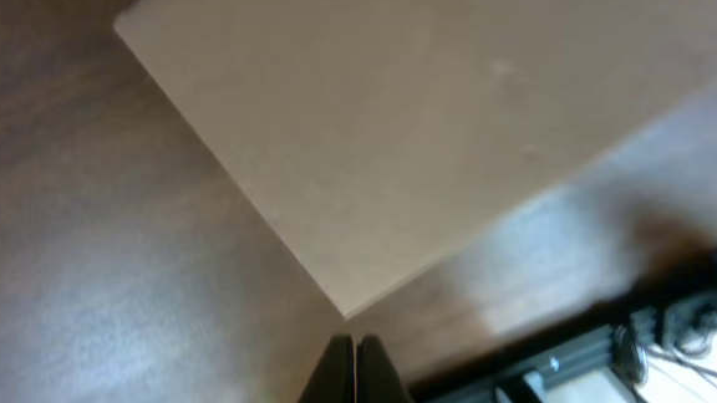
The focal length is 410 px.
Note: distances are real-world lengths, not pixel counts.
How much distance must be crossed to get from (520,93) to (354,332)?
247mm

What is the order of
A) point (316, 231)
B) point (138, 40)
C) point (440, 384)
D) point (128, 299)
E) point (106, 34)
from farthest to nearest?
point (440, 384), point (128, 299), point (106, 34), point (316, 231), point (138, 40)

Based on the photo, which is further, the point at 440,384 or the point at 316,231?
the point at 440,384

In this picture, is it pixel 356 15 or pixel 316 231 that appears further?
pixel 316 231

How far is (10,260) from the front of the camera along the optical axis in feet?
0.825

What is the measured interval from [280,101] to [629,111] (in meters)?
0.137

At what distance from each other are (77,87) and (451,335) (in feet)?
1.084

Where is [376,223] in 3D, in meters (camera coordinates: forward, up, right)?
(0.158, -0.009, 0.007)

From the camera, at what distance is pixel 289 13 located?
0.132 m

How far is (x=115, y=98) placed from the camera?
225 mm

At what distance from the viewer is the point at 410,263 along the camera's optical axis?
164mm

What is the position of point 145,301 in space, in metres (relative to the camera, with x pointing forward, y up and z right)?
(0.283, -0.071, -0.150)

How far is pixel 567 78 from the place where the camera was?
5.98 inches

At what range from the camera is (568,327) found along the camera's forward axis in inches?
15.40

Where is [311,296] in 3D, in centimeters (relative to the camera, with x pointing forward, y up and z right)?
(31.1, -7.4, -3.6)

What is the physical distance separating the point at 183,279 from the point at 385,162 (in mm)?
198

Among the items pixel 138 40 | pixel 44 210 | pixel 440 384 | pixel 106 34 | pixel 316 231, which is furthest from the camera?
pixel 440 384

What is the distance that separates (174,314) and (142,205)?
8.8 cm

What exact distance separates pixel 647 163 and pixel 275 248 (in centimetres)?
30.2

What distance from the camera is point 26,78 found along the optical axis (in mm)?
213

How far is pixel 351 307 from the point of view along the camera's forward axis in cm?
16.5

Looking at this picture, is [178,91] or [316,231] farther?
[316,231]

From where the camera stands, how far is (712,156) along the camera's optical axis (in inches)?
13.11
